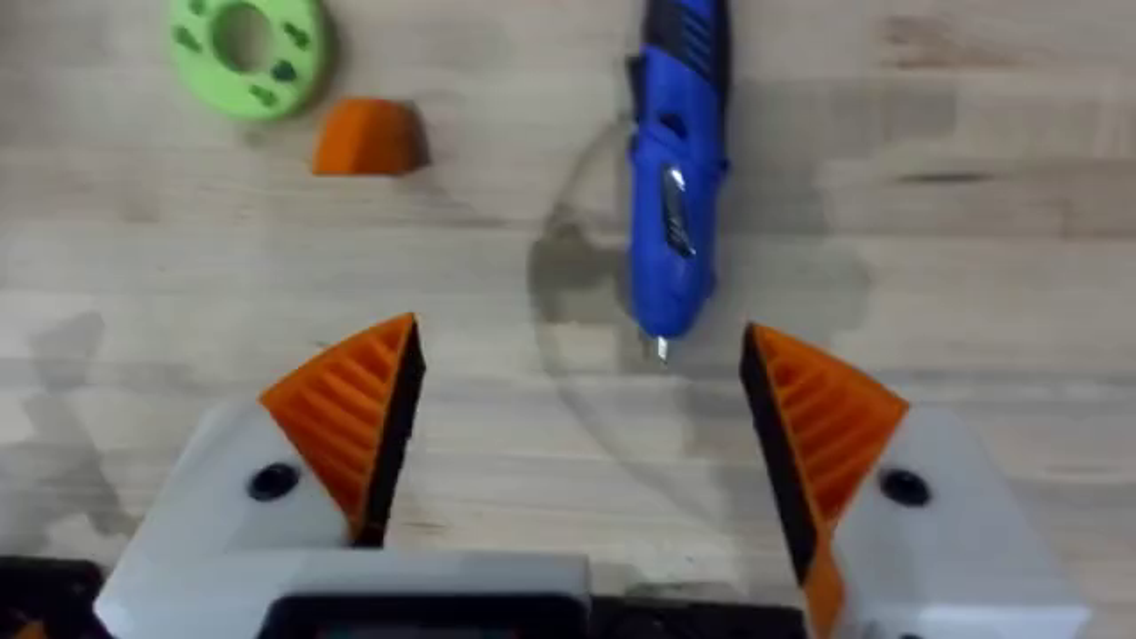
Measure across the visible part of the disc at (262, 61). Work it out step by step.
Physical size: about 8.8 cm
Edges: (174, 61), (329, 61)
Apparent size = 329 - 174 = 155 px
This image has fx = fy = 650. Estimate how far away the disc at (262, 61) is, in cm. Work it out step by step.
Depth = focal length * physical size / apparent size = 650 * 8.8 / 155 = 36.9 cm
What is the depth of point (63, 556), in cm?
47.0
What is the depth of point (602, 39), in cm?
36.5
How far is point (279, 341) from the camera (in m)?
0.419
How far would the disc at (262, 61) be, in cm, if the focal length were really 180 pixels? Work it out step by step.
Depth = focal length * physical size / apparent size = 180 * 8.8 / 155 = 10.2 cm
